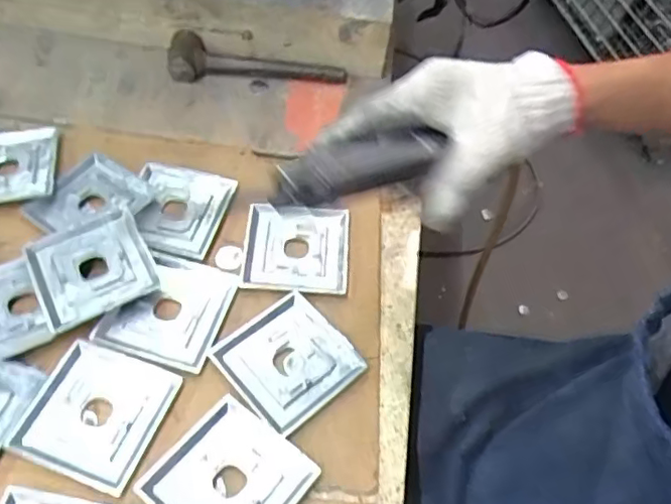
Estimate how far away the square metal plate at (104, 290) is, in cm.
50.2
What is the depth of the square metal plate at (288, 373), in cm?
47.5
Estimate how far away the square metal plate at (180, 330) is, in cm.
49.3
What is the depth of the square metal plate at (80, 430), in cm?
44.2
